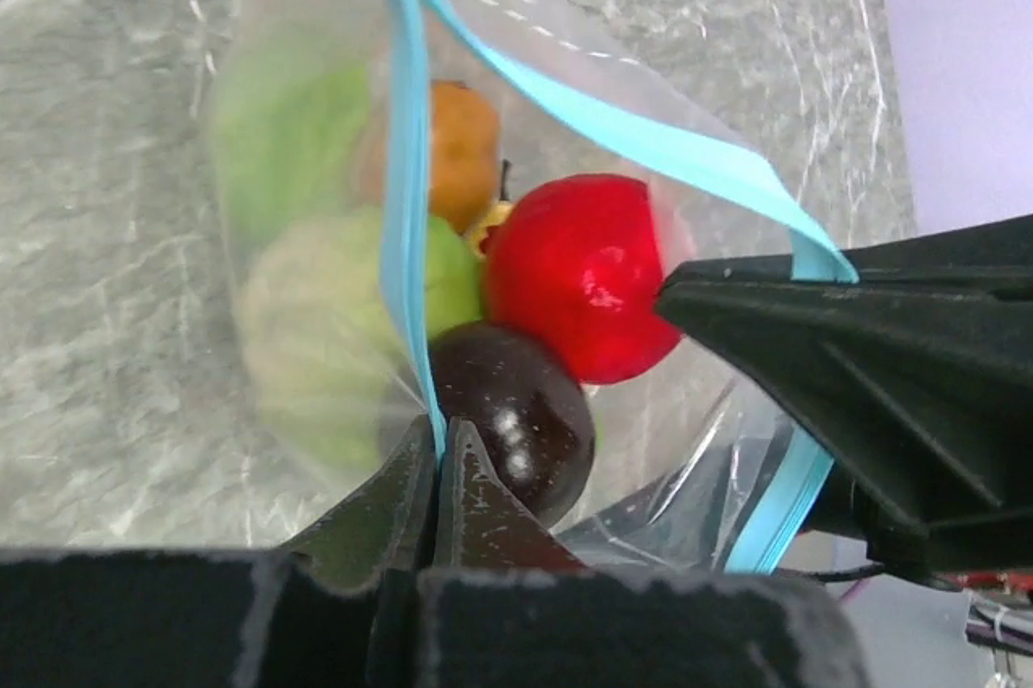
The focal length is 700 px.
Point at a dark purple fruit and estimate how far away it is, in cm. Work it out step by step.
Location: (505, 386)
Edge pixels: (453, 329), (585, 486)
Size in pixels = sqrt((585 - 453)^2 + (486 - 329)^2) = 205 px
True size: about 5.7 cm
Distance from the camera = focal length * true size / size in pixels = 700 * 5.7 / 205 = 19.5 cm
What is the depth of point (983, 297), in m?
0.12
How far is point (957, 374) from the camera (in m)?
0.13
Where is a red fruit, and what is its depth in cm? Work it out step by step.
Location: (577, 272)
Edge pixels: (552, 182), (598, 384)
Size in pixels = sqrt((598 - 552)^2 + (384 - 182)^2) = 207 px
True size: about 6.8 cm
Distance from the camera = focal length * true size / size in pixels = 700 * 6.8 / 207 = 23.0 cm
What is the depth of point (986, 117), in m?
0.58
